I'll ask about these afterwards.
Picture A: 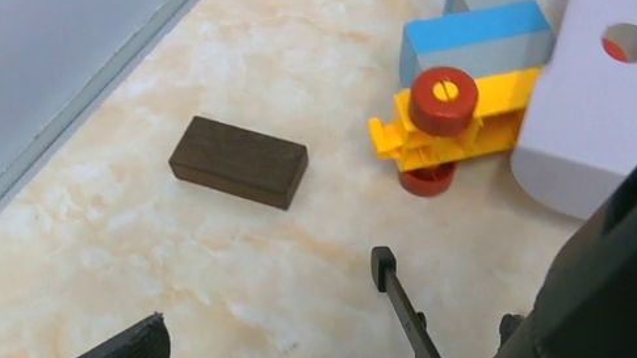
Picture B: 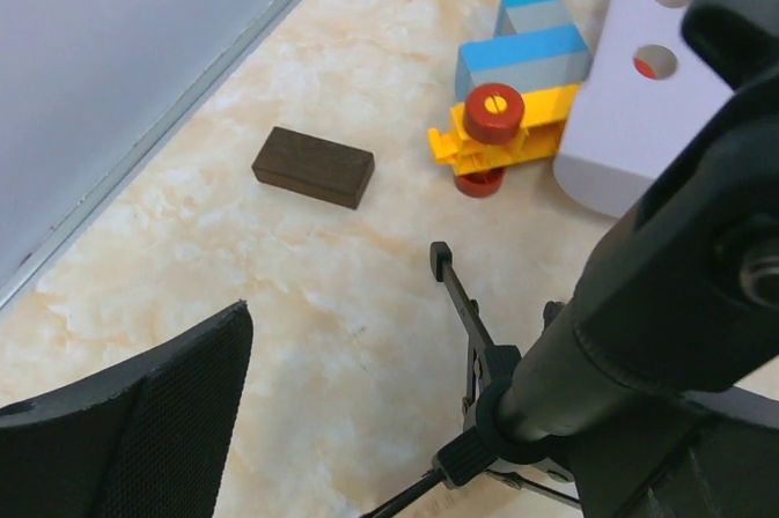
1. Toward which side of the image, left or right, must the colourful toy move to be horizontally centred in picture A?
left
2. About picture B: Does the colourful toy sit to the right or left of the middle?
right
